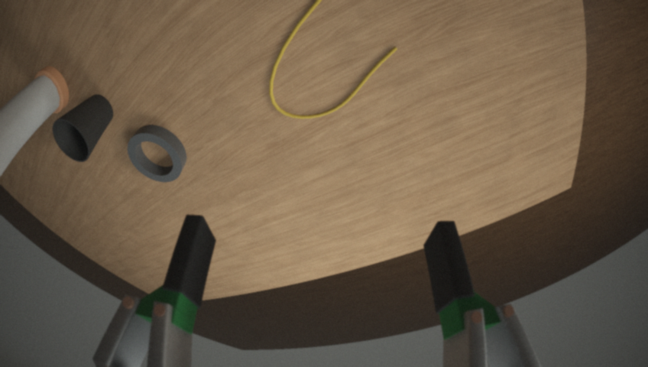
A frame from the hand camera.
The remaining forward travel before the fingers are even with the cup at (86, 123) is 19 centimetres.
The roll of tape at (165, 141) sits 37 centimetres from the gripper's fingertips.
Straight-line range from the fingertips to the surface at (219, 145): 35 centimetres.
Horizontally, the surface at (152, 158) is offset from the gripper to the left.
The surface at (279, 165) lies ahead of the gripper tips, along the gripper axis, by 26 centimetres.
